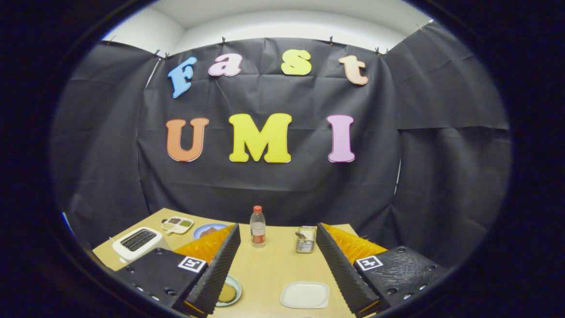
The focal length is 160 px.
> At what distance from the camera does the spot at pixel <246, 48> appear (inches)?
31.4 inches.
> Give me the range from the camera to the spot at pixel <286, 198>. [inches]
35.5 inches.
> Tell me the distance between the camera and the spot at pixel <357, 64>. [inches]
31.3 inches.
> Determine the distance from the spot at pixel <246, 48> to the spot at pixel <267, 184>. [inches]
42.3 inches.
